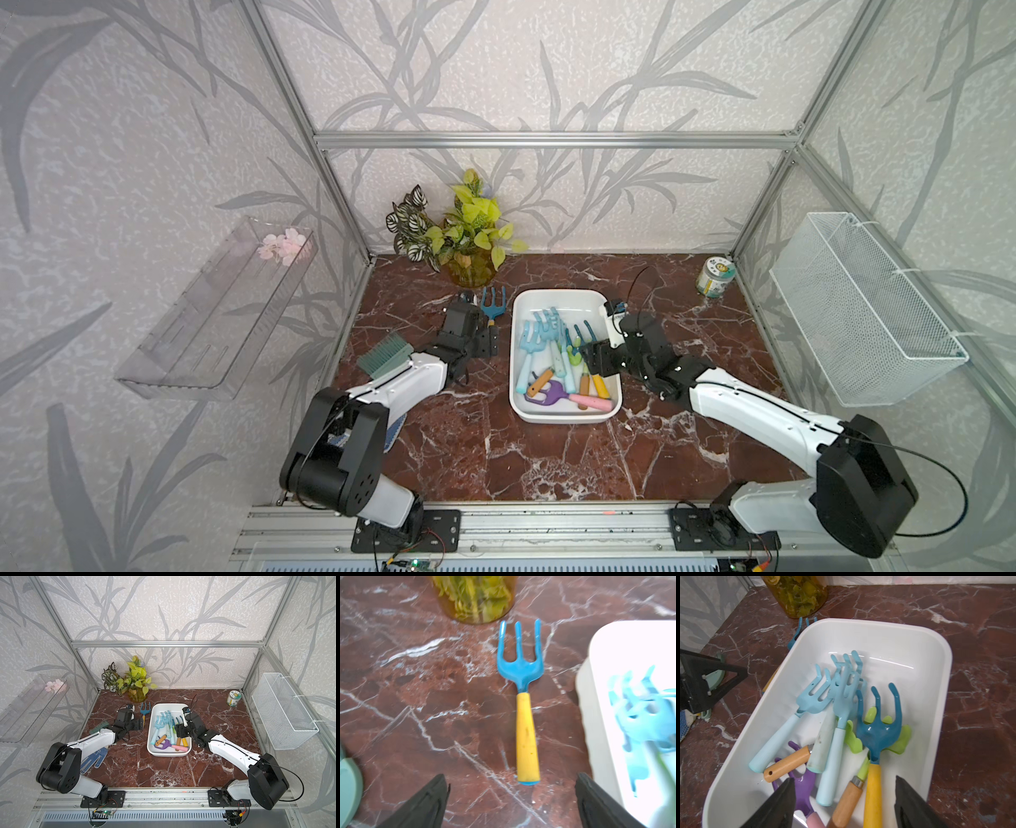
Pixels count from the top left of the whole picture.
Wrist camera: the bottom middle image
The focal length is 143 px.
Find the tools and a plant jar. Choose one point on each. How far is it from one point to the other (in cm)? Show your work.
Tools: pixel (651, 716), depth ≈ 18.9 cm
Plant jar: pixel (475, 597), depth ≈ 22.2 cm
Gap in the image plane ≈ 29.6 cm
Depth gap = 22.2 - 18.9 = 3.3 cm
Straight-line distance = √(gap in the image plane² + depth gap²) = √(29.6² + 3.3²) = 29.8 cm
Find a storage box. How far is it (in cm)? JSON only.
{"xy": [600, 696], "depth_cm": 13.2}
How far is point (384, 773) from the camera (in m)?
0.17
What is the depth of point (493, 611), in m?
0.24
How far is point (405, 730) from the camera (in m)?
0.18
